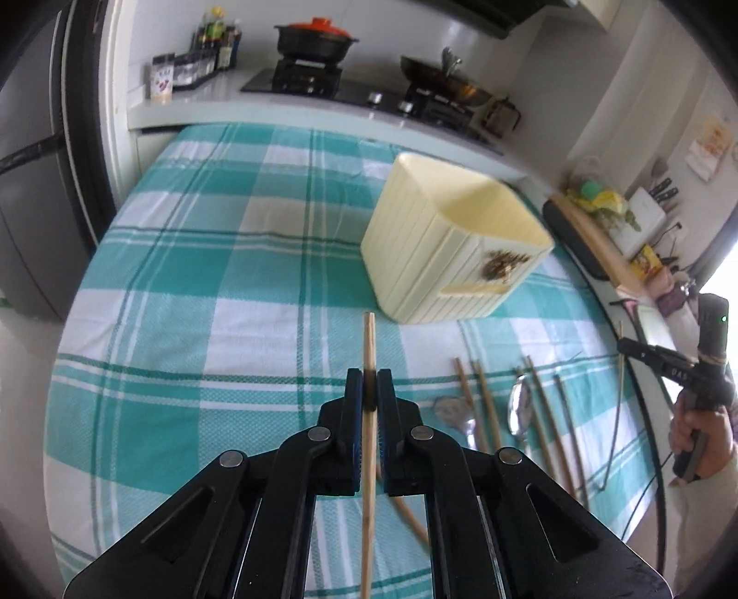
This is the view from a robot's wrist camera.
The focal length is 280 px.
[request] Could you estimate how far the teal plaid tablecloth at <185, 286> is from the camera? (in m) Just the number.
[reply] 0.235
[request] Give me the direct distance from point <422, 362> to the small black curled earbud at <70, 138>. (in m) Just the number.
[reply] Not found.
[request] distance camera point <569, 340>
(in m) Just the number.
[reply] 0.371
